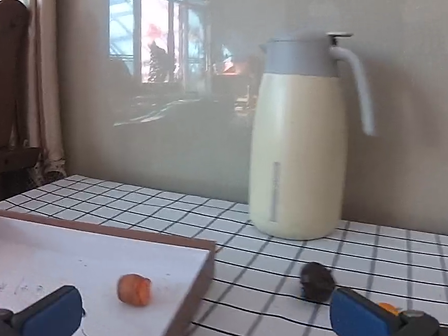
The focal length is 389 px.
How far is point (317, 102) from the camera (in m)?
0.459
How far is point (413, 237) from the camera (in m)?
0.509
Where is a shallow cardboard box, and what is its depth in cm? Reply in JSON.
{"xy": [195, 282], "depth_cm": 33.4}
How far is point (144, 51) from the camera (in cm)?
70.2
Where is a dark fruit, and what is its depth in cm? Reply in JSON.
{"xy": [315, 281], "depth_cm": 36.3}
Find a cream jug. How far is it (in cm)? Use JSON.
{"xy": [299, 141], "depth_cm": 47.2}
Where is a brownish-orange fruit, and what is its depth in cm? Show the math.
Location: (134, 288)
Opposite edges: (117, 290), (151, 290)
Size in the image = 151 − 117 = 34 px
Real size ≈ 3.3 cm
Distance from the camera = focal length × real size ÷ size in the image = 389 × 3.3 ÷ 34 = 37.8 cm
